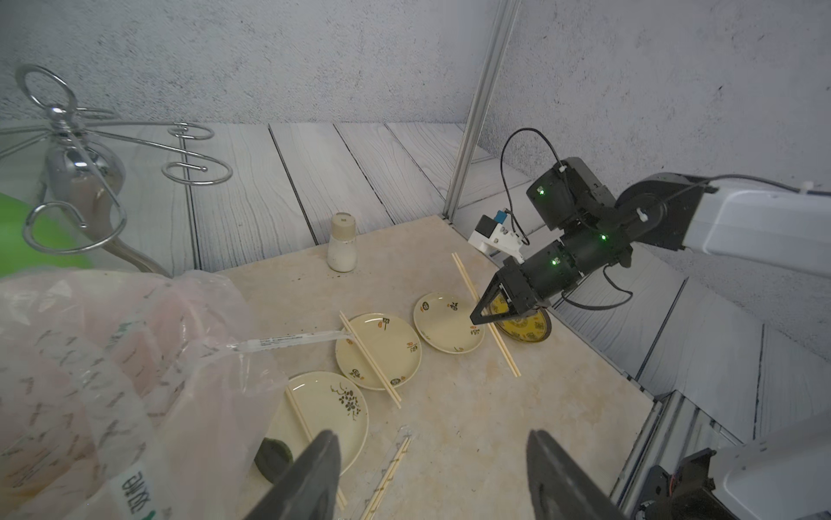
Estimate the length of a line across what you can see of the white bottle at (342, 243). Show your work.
True size ~ 11.9 cm
Edge pixels: (342, 212), (342, 271)
Apparent size = 271 - 212 = 59 px
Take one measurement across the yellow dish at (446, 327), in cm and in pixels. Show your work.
True size ~ 13.9 cm
Edge pixels: (435, 292), (458, 353)
Apparent size = sqrt((458 - 435)**2 + (353 - 292)**2) = 65 px
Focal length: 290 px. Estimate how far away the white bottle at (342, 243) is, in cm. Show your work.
Depth = focal length * true size / apparent size = 290 * 11.9 / 59 = 58.5 cm
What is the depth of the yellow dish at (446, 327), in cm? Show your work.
Depth = focal length * true size / apparent size = 290 * 13.9 / 65 = 62.0 cm
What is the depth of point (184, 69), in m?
0.39
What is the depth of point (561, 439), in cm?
49.4
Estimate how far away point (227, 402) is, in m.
0.22
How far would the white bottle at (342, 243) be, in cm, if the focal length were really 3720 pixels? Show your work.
Depth = focal length * true size / apparent size = 3720 * 11.9 / 59 = 750.3 cm
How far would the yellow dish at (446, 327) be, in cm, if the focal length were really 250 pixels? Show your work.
Depth = focal length * true size / apparent size = 250 * 13.9 / 65 = 53.5 cm
